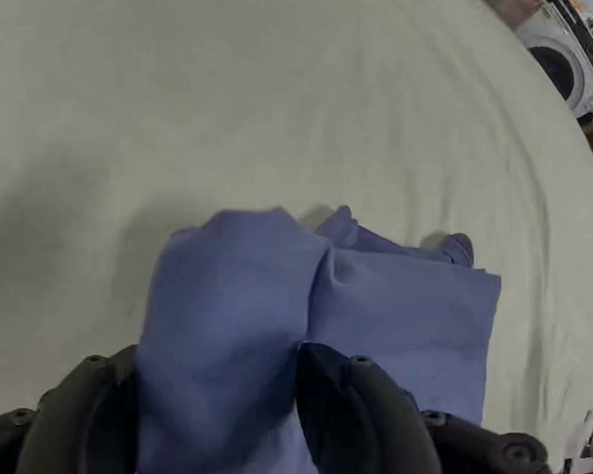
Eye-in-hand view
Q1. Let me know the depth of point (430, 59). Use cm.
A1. 28.2 centimetres.

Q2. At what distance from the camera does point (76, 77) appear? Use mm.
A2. 133 millimetres.

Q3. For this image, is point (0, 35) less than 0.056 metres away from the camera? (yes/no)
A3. No.

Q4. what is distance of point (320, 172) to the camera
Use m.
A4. 0.194 metres.

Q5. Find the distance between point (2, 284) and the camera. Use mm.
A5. 107 millimetres.

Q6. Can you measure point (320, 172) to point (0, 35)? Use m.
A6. 0.280 metres.

